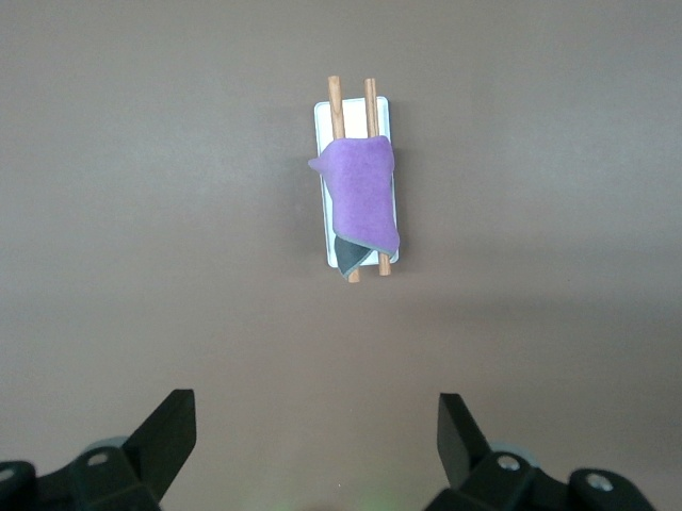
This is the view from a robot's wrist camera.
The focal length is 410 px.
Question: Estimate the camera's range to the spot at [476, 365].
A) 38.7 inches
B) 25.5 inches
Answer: B

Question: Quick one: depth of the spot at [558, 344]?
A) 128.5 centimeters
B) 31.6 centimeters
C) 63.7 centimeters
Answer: C

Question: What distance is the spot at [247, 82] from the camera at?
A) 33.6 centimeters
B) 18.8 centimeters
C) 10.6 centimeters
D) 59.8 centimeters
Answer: D

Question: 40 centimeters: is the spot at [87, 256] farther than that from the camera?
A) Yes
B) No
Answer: A

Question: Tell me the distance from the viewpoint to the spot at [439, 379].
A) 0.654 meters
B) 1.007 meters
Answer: A

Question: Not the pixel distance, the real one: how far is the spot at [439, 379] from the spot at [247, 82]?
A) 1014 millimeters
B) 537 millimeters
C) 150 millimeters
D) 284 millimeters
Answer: B

